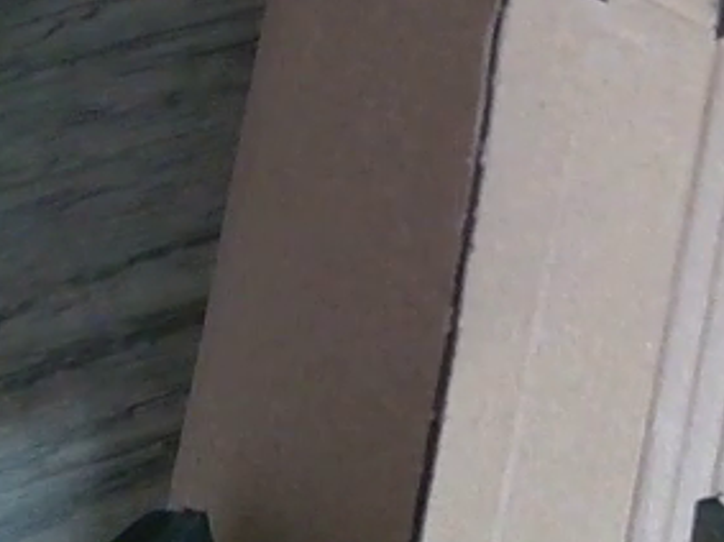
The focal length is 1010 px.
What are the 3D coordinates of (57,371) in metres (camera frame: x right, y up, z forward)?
(-0.041, -0.013, 0.140)

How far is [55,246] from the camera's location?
138 millimetres

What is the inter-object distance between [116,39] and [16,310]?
0.04 meters

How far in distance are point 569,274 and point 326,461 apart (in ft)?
0.27

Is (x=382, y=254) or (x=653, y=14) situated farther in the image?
(x=653, y=14)

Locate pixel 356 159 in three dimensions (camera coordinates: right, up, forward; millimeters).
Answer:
(0, 11, 101)

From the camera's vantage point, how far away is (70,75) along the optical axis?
0.14 m

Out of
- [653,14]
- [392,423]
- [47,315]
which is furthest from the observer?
[653,14]

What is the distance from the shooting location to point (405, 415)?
0.277ft

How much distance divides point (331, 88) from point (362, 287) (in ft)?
0.09

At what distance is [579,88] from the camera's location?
0.16 metres

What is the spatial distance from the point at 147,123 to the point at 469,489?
7.7cm

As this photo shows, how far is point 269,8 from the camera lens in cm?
13.8

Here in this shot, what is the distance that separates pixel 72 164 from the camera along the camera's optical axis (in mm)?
138

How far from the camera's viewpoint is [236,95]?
5.70 inches

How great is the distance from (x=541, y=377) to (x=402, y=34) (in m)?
0.09

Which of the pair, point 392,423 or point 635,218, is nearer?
point 392,423

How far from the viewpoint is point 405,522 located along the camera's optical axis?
0.265 ft

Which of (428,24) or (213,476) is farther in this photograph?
(213,476)

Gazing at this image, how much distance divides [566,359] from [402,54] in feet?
0.28

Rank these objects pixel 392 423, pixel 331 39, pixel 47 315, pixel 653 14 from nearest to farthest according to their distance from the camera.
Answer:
pixel 392 423 → pixel 331 39 → pixel 47 315 → pixel 653 14

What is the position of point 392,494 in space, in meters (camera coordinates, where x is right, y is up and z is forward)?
(0.003, -0.018, 0.083)

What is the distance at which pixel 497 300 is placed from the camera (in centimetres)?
16.2
